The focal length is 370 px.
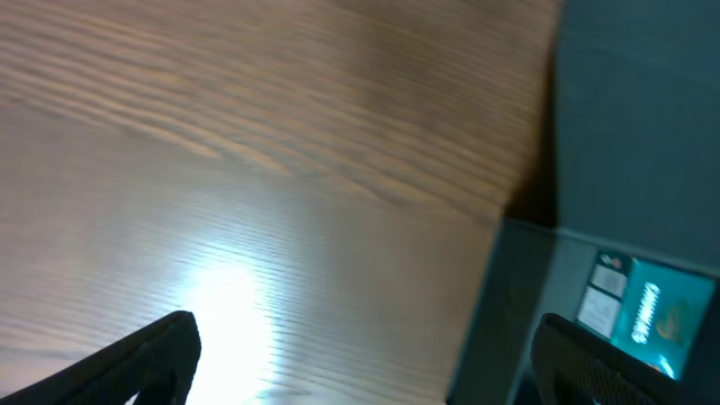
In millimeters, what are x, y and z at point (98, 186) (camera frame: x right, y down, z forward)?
(-208, -13, 285)

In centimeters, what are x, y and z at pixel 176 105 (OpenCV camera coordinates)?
(-14.6, -7.7, 28.4)

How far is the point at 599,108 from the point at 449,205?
140 mm

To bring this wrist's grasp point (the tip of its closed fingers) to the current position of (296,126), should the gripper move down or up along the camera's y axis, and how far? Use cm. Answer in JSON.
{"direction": "up", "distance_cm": 9.6}

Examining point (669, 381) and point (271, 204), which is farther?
point (271, 204)

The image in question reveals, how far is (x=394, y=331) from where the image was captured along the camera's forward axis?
32.6 centimetres

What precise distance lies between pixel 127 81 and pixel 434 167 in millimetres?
253

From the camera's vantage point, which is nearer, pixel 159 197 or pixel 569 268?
pixel 159 197

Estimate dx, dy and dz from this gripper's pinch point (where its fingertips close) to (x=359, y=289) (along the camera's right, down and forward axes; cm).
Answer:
(-0.2, 4.1, 22.3)

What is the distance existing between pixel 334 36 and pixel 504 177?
0.19 meters

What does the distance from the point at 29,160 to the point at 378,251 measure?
0.28 meters

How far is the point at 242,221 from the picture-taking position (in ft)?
0.98

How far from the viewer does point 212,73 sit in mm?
285

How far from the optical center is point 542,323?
9.2 centimetres

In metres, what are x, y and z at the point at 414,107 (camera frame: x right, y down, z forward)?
(0.043, -0.080, 0.305)

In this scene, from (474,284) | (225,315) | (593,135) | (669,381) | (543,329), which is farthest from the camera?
(474,284)

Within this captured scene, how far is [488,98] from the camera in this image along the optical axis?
311 mm

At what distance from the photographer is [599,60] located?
0.31 metres

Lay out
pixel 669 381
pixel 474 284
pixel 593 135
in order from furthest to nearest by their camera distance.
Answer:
pixel 474 284 > pixel 593 135 > pixel 669 381

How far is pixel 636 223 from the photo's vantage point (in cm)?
25.1

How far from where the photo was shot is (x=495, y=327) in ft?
0.96

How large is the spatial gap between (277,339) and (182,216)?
5.13 inches

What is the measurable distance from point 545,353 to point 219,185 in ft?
0.87

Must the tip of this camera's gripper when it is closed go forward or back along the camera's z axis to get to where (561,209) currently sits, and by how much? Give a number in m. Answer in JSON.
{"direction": "forward", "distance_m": 0.147}

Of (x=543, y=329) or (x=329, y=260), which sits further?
(x=329, y=260)

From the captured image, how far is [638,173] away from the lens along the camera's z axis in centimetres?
27.0

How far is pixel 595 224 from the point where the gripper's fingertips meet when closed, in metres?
0.22
